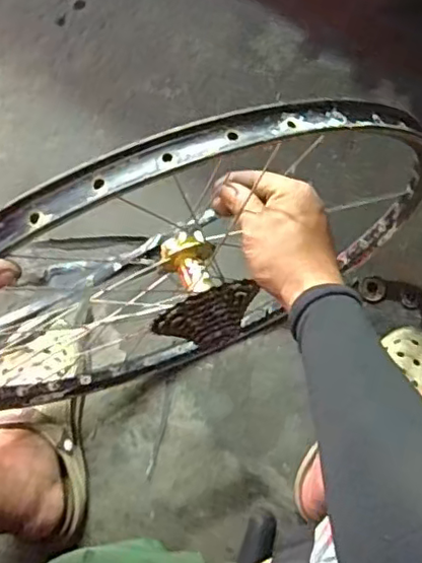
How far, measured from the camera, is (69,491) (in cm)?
88.4

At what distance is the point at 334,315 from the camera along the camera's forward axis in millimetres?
443

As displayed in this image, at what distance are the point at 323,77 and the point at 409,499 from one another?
2.848ft

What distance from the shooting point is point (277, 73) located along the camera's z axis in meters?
1.07

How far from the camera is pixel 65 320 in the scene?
0.98m

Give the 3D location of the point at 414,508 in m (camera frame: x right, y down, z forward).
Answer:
(0.116, 0.126, 0.358)

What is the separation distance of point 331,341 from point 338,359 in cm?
1.5

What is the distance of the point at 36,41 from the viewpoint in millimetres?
1121

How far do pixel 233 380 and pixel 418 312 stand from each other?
291 mm

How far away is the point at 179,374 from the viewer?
0.95 metres

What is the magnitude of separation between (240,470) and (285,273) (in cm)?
50.2

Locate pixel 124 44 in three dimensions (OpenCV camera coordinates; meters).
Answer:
(-0.150, -0.421, 1.082)

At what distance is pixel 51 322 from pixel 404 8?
2.437 ft

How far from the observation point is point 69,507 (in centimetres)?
89.0

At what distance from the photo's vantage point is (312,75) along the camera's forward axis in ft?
3.52

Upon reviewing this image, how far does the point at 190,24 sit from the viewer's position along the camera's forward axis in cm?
107.8

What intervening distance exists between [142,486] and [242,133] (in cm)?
62.7

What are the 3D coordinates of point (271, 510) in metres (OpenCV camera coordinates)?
(0.087, 0.302, 0.884)
